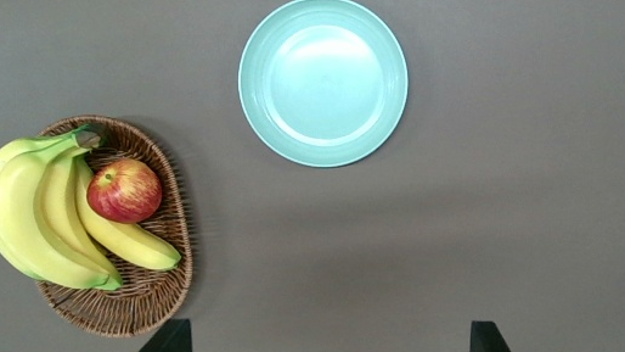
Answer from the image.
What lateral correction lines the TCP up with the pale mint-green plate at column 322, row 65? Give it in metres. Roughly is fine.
0.04 m left
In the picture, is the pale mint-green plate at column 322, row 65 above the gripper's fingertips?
yes
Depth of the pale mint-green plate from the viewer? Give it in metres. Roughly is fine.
roughly 0.57 m
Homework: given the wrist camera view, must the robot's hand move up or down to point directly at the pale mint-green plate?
up
